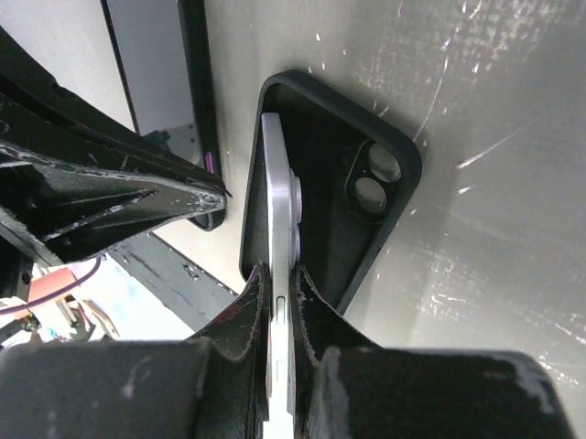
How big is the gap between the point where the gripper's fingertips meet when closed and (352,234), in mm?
36

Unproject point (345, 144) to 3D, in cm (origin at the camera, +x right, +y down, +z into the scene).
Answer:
(2.1, -3.1, 14.2)

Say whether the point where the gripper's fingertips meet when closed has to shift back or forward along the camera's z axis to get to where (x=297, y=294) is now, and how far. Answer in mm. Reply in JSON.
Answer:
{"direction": "back", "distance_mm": 43}

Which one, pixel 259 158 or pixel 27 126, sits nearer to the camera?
pixel 27 126

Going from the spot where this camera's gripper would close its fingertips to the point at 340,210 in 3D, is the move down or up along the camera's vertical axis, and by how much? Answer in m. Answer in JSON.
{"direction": "up", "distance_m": 0.025}

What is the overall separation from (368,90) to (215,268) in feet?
0.679

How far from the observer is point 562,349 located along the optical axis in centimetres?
12.9

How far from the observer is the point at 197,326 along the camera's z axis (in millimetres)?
384

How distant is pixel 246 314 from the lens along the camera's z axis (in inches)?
3.61

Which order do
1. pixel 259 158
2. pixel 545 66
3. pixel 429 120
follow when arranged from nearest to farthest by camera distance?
pixel 545 66, pixel 429 120, pixel 259 158

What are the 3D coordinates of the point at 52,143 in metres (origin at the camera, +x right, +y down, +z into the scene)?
(-0.082, -0.027, 0.121)

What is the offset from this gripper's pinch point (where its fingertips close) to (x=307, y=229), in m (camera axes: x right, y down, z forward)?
(0.011, -0.017, 0.027)

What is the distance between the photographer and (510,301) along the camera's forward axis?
13.4 centimetres

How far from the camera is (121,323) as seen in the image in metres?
0.714

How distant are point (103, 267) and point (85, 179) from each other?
47.9cm

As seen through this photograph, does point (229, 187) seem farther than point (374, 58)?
Yes

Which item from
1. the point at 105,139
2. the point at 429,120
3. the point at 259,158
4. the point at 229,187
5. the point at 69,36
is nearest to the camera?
the point at 429,120

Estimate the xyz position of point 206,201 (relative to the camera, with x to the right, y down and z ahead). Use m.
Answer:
(-0.042, -0.010, 0.175)

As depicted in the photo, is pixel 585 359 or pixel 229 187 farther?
pixel 229 187

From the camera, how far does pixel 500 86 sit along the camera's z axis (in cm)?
10.3

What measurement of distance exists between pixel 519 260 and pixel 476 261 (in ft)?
0.049

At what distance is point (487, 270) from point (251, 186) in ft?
0.375

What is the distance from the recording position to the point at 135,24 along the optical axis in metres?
0.184

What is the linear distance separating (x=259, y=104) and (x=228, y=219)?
104 mm

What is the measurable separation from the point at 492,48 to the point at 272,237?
8.4 cm

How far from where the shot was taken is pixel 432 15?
105mm

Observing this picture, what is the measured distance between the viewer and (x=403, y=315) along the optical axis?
177 mm
